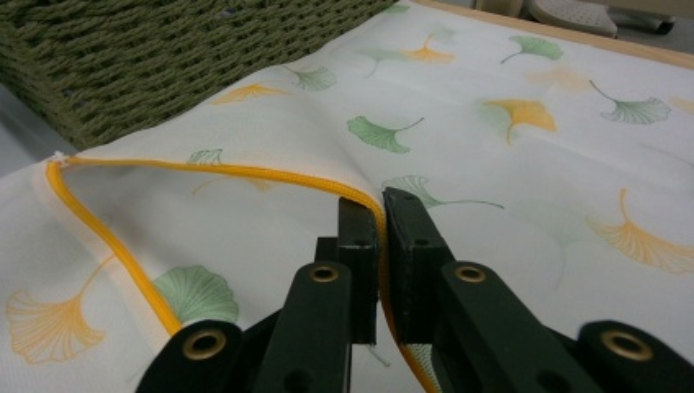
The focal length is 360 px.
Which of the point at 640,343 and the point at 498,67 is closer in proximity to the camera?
the point at 640,343

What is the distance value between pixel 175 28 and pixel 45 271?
0.17 metres

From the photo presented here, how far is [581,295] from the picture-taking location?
0.17 metres

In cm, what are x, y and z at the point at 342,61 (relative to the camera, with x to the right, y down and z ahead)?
(-0.3, -12.9, 34.0)

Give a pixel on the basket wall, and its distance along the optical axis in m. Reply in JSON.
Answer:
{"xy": [164, 56], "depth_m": 0.242}

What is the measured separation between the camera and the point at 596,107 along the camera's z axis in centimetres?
27.4

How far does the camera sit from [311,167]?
4.66 inches

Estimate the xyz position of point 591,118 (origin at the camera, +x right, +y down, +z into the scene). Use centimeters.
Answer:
(18.4, -5.8, 26.4)

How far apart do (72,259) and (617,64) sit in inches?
17.27

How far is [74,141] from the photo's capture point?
0.26 meters

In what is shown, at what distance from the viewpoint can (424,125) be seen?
268 mm

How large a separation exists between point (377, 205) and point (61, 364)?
17.2cm

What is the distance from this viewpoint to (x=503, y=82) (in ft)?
0.99

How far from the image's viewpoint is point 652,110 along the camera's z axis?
26.7cm

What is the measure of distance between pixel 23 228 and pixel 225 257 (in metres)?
0.13

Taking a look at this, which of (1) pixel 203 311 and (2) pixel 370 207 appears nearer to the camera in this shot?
(2) pixel 370 207

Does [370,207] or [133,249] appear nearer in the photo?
[370,207]

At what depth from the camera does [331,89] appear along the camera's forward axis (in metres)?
0.31
